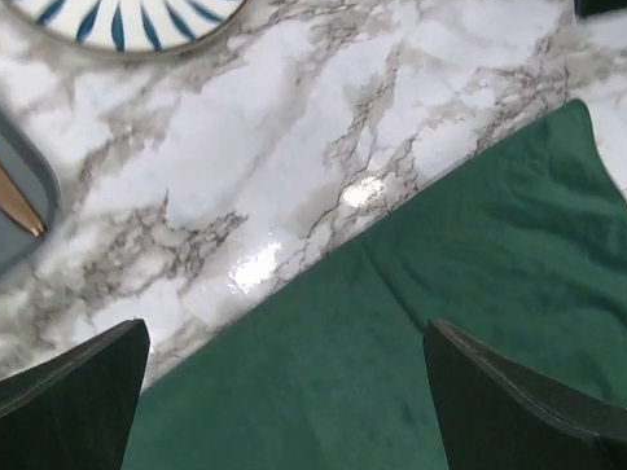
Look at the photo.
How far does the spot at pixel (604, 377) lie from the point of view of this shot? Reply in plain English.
The depth of the spot at pixel (604, 377) is 40.8 centimetres.
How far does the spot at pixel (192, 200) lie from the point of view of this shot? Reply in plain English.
The depth of the spot at pixel (192, 200) is 35.9 centimetres.
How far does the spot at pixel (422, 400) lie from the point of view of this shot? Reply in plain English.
The depth of the spot at pixel (422, 400) is 36.5 centimetres.
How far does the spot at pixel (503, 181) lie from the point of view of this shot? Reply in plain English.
The depth of the spot at pixel (503, 181) is 42.6 centimetres.
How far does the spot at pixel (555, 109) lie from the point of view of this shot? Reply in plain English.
The depth of the spot at pixel (555, 109) is 45.3 centimetres.
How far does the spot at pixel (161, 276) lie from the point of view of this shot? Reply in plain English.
The depth of the spot at pixel (161, 276) is 34.1 centimetres.
